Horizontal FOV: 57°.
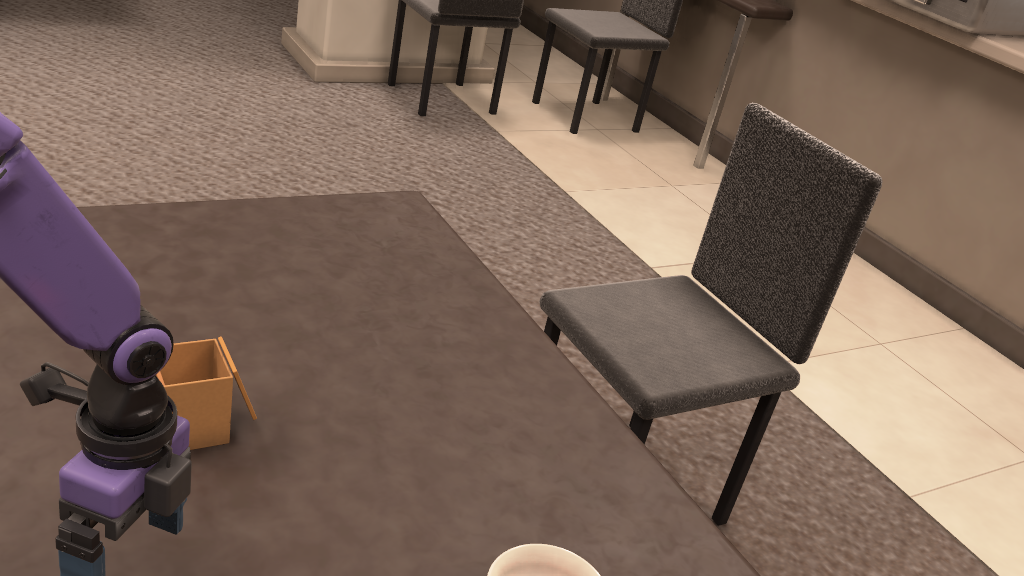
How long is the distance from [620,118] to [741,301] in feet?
8.728

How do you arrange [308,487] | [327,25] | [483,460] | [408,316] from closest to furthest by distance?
[308,487] → [483,460] → [408,316] → [327,25]

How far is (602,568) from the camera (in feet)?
3.561

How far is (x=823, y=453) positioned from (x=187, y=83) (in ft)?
9.695

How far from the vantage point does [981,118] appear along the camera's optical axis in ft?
10.953

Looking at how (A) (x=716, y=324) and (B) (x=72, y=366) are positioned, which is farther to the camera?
(A) (x=716, y=324)

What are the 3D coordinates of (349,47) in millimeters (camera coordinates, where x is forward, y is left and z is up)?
(4376, 747, 1106)

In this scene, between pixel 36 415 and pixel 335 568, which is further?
pixel 36 415

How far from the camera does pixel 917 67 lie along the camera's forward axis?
3.538m

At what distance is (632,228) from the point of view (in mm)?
3636

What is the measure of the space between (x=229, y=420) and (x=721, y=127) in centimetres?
370.2

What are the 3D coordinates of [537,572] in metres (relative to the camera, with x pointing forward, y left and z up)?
(1.033, -0.028, -0.309)

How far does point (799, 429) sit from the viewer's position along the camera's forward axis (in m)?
2.713

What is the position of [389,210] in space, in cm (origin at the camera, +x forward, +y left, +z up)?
(174.9, 22.5, 14.2)

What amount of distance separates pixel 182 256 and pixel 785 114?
3.211 meters

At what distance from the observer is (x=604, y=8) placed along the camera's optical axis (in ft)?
16.896

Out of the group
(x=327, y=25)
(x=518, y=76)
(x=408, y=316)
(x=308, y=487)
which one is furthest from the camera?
(x=518, y=76)

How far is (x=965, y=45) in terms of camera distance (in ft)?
10.722

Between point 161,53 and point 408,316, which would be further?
point 161,53

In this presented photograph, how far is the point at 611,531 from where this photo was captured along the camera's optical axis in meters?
1.140

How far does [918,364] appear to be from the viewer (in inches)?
124.31

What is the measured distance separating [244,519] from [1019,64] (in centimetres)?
300.9

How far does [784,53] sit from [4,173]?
396.0 cm
